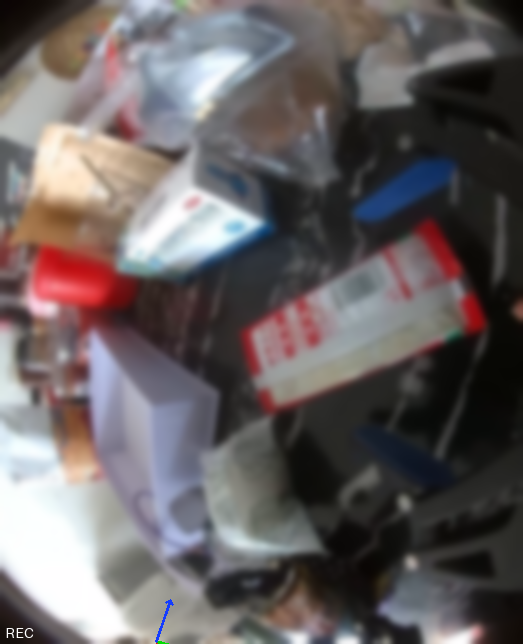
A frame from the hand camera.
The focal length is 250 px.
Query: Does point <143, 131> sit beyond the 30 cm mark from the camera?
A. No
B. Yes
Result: A
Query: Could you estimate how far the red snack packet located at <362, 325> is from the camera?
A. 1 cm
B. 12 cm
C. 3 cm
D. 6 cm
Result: B
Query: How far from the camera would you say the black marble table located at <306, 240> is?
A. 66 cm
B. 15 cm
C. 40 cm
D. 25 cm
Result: B
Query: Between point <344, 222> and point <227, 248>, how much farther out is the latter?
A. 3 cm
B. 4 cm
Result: B
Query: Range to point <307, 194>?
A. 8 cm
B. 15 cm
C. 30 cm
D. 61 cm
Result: B
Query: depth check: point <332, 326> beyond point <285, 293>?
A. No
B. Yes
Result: A
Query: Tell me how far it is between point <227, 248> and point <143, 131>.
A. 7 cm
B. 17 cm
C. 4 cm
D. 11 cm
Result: B
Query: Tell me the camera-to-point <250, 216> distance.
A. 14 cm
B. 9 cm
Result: A
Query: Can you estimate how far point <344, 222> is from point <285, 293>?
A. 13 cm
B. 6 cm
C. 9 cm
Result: B
